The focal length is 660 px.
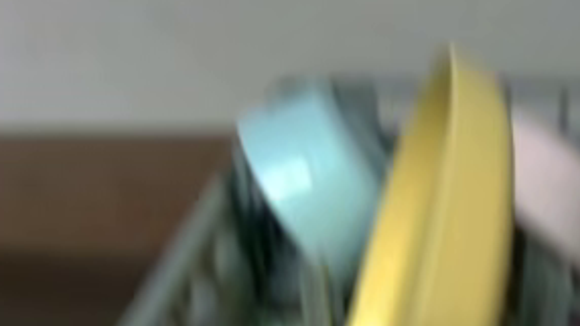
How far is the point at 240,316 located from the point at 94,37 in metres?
0.374

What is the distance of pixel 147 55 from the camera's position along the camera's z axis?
0.628 m

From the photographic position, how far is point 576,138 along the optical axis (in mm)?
448

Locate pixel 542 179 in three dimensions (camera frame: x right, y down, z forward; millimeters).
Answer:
(126, 8, 313)

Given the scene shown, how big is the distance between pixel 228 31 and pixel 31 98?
20.6 centimetres

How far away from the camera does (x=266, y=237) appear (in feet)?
1.314

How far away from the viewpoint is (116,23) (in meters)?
0.619

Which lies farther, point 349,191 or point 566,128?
point 566,128

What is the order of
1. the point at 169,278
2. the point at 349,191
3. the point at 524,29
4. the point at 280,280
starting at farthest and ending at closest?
the point at 524,29 → the point at 280,280 → the point at 349,191 → the point at 169,278

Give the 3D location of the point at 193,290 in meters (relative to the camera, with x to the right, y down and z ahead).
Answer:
(-0.041, 0.057, 0.300)

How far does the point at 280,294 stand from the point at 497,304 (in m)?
0.258

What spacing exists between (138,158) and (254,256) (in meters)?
0.260

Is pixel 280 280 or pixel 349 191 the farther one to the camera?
pixel 280 280

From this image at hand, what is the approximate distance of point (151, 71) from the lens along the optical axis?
2.082 ft

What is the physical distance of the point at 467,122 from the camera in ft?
0.543

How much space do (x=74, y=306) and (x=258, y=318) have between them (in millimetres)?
123

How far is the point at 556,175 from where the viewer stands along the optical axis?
316 mm

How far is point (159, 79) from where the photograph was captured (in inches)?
25.05

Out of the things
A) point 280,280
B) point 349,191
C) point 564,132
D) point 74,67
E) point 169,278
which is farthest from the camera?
point 74,67

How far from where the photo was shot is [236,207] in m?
0.355

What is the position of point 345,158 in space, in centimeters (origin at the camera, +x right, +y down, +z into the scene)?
(2.8, -0.2, 32.3)

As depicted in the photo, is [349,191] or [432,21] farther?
[432,21]

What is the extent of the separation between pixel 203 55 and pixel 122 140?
0.112 meters
